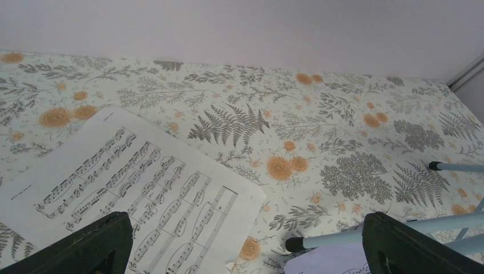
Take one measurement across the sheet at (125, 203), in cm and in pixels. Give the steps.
Real span ≈ 28.5 cm
Endpoints: (45, 158), (226, 261)
Span in pixels = √((226 - 45)² + (261 - 158)²) = 208 px
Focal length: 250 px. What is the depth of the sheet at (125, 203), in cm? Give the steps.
Depth = focal length × real span / span in pixels = 250 × 28.5 / 208 = 34.3 cm
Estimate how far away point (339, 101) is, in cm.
57.1
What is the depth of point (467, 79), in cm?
73.5
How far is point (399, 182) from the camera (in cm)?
47.0
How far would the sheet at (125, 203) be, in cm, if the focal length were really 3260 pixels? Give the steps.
Depth = focal length × real span / span in pixels = 3260 × 28.5 / 208 = 446.7 cm
